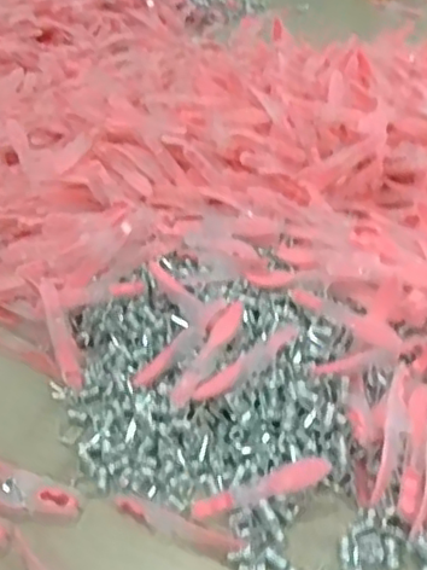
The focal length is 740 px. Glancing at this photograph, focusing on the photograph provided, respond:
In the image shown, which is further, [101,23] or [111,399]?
[101,23]

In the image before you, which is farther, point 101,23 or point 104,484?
point 101,23

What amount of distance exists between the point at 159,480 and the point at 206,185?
257 millimetres

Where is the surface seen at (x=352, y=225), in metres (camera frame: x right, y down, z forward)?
(0.100, -0.043, 0.535)

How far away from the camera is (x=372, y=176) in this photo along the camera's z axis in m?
0.597

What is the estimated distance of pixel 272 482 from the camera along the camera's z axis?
418mm

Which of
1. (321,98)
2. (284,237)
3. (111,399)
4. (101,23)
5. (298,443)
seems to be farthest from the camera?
(101,23)

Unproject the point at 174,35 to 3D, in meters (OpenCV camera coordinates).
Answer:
(-0.049, -0.314, 0.914)

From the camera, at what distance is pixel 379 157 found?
1.949 feet

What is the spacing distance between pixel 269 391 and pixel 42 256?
21.3cm

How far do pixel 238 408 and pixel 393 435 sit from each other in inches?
3.50

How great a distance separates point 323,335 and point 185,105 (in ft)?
0.876

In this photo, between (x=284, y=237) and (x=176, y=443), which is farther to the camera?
(x=284, y=237)

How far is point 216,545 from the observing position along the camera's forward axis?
0.401 metres

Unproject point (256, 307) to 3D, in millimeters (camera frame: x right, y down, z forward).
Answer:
(28, 15, 499)

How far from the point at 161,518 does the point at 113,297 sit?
161 mm

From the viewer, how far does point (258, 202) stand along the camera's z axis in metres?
0.588

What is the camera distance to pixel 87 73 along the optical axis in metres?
0.755

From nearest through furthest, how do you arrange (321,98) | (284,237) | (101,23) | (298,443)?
(298,443) → (284,237) → (321,98) → (101,23)

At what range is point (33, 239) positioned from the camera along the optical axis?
57.9cm

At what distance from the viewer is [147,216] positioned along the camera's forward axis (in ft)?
1.858

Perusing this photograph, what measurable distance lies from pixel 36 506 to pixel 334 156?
14.30 inches

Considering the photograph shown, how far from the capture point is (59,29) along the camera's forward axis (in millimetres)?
870
